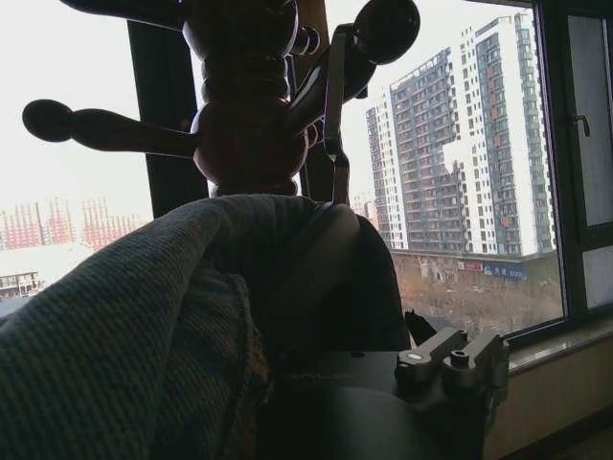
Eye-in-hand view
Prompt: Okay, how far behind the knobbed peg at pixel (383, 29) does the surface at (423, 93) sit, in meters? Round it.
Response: 1.4 m

